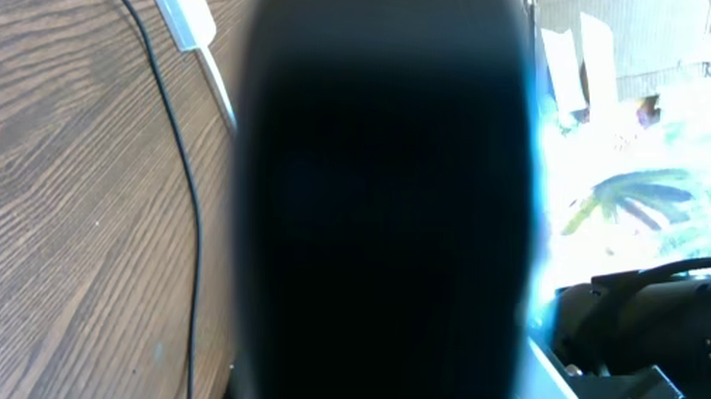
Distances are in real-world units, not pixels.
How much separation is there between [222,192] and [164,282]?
5.78 inches

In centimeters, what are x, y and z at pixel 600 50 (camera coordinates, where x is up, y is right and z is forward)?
(28.0, 45.8, 84.0)

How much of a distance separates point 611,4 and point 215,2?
26.48 inches

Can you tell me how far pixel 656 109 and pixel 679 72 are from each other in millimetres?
78

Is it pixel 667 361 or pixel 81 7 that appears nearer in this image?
pixel 667 361

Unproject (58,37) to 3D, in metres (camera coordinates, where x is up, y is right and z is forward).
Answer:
(0.114, -0.209, 0.323)

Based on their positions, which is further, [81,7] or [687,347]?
[81,7]

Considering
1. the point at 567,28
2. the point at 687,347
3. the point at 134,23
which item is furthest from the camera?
the point at 567,28

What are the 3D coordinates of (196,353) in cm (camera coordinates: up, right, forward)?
(-14.3, -14.7, 42.8)

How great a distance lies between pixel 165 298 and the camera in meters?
0.397

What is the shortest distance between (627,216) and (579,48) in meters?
0.458

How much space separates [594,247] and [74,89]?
1.157m

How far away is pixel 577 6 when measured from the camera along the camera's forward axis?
0.798m

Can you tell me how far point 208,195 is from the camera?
48.8 cm

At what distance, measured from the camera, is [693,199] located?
102.4 centimetres

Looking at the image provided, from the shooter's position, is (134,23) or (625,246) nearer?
(134,23)

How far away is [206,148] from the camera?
0.499 meters

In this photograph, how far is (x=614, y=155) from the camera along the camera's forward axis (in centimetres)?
97.4

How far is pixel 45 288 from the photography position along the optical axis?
0.285 m

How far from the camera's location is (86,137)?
336mm

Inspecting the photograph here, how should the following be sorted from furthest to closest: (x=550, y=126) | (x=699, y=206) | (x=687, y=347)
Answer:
1. (x=699, y=206)
2. (x=550, y=126)
3. (x=687, y=347)

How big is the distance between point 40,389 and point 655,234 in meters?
1.234

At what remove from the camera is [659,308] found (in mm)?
192
